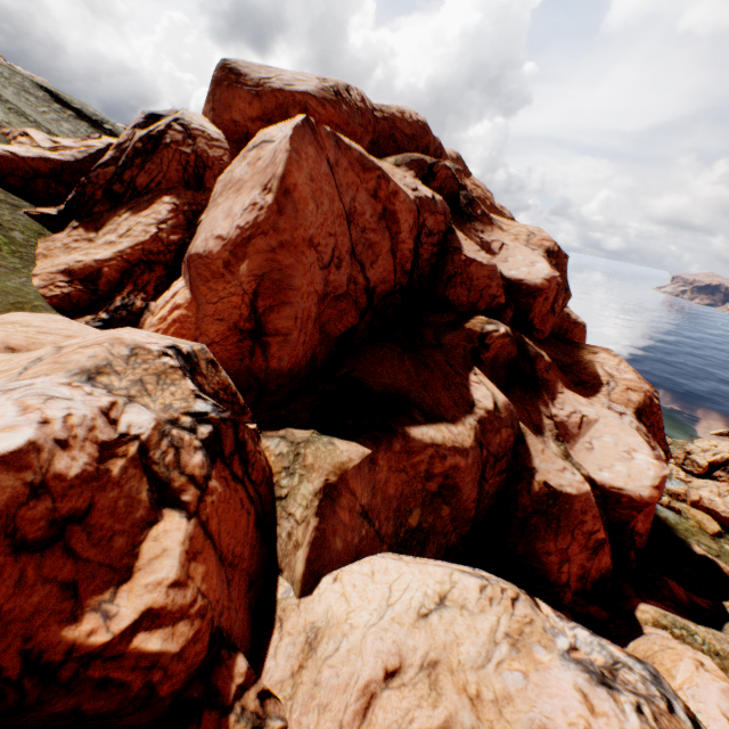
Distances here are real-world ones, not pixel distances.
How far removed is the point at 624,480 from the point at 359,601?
20.1m

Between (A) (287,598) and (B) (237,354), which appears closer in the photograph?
(A) (287,598)

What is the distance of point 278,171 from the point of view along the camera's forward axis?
14805 millimetres

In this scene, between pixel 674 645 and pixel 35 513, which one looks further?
pixel 674 645

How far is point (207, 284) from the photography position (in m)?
15.8

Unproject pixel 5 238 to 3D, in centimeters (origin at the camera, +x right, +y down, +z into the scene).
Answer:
(-2192, -768, 2223)

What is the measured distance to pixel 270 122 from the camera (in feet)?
87.6

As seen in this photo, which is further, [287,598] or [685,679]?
[685,679]

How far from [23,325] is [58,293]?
22.4ft

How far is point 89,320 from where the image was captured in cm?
2022

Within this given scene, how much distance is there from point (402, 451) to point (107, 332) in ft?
33.8

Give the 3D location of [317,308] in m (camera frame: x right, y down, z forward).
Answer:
(-2.32, -2.76, 17.86)

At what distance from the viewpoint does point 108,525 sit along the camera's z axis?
5762mm

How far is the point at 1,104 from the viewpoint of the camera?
35125mm

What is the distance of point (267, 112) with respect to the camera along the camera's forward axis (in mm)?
26125

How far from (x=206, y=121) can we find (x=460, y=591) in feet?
108

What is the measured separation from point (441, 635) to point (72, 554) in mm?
6560

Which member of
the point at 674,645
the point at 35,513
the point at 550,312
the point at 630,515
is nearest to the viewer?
the point at 35,513

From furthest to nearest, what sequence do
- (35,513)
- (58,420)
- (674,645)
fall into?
(674,645), (58,420), (35,513)

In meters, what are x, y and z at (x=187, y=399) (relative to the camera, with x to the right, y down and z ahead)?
(-4.27, 0.84, 8.80)

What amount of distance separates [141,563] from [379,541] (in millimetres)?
8073

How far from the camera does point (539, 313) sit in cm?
3073

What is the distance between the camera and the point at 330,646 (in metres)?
7.48
